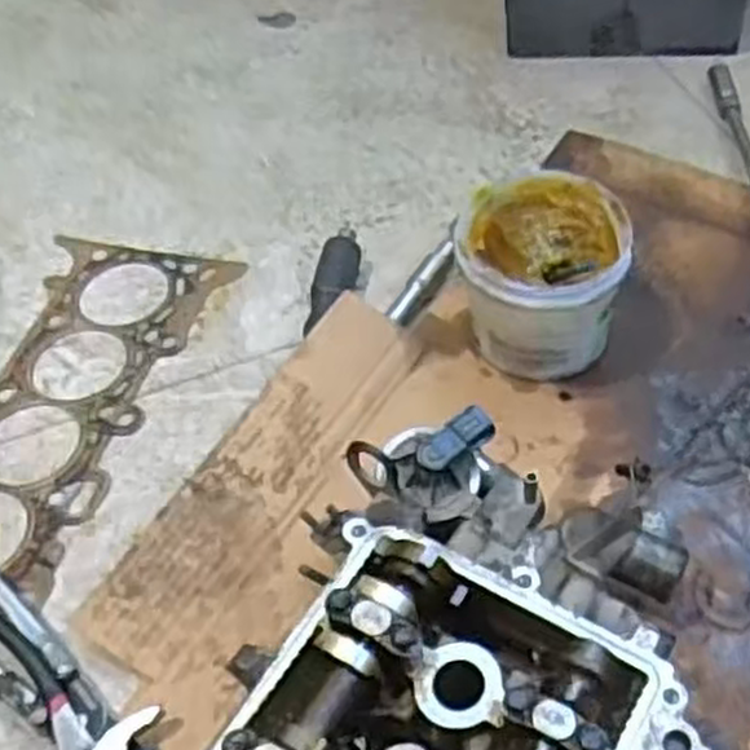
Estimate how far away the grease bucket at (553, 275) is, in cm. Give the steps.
Edge pixels: (541, 170), (541, 381)
Actual size ≈ 15.5 cm
Size in pixels = 381 − 170 = 211 px
Focal length ≈ 1010 px
Distance = focal length × actual size ÷ size in pixels = 1010 × 15.5 ÷ 211 = 74.2 cm
